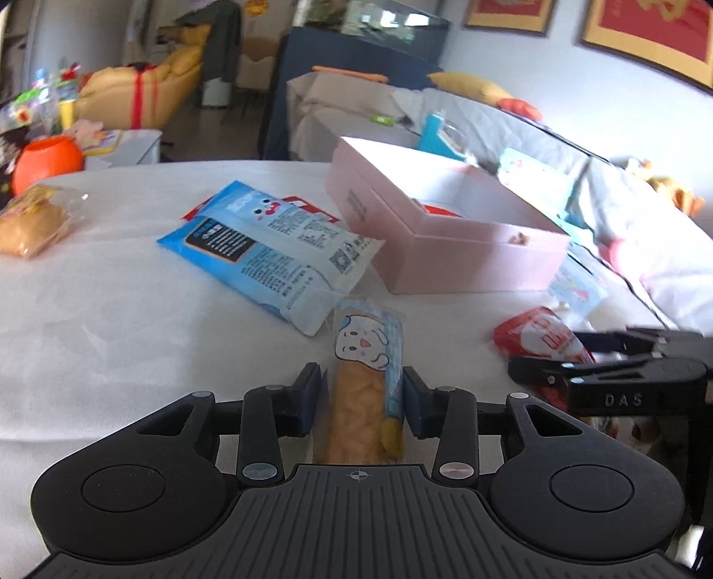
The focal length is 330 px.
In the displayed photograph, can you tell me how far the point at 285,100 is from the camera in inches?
62.34

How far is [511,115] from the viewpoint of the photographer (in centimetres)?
113.9

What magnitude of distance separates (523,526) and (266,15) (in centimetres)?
554.2

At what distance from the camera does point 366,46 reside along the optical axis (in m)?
1.484

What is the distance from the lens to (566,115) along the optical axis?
107.6cm

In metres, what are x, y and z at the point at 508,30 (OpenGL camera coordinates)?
(0.803, 1.410, -1.219)

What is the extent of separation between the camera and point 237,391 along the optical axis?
0.475 ft

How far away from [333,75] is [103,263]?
1.655 metres

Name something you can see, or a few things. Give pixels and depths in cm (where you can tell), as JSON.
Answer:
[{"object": "red pouch", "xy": [544, 339], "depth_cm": 21.1}, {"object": "large blue snack bag", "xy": [279, 245], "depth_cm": 20.9}, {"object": "orange pot", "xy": [47, 161]}, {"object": "light blue cartoon wrapper", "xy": [363, 379], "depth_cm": 12.3}, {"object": "box", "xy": [446, 250], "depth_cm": 23.0}, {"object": "wrapped bun", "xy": [31, 223]}]

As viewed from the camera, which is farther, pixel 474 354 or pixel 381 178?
pixel 381 178

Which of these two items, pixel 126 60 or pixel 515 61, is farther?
pixel 126 60

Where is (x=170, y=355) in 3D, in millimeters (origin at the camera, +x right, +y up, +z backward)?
(-95, -31, -147)

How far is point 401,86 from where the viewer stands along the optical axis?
165.6 cm

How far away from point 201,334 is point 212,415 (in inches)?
3.70

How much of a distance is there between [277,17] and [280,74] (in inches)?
137.27

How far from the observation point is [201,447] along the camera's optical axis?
6.9 centimetres

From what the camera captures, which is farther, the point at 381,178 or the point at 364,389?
the point at 381,178

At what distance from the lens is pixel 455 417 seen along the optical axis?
0.081 m
